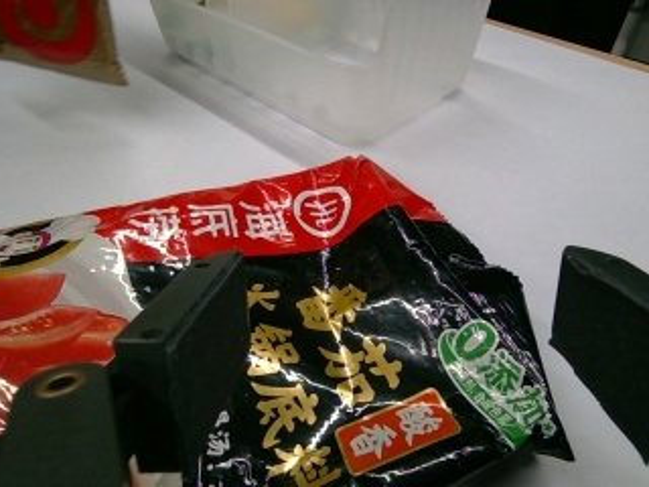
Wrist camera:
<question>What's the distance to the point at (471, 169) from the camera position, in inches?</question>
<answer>9.8</answer>
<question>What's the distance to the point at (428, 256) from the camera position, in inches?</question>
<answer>6.2</answer>
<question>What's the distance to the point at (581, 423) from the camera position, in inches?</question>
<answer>5.7</answer>
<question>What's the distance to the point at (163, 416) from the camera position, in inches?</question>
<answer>2.6</answer>
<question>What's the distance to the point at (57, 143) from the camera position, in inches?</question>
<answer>10.9</answer>
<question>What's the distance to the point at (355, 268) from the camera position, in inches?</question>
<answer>6.4</answer>
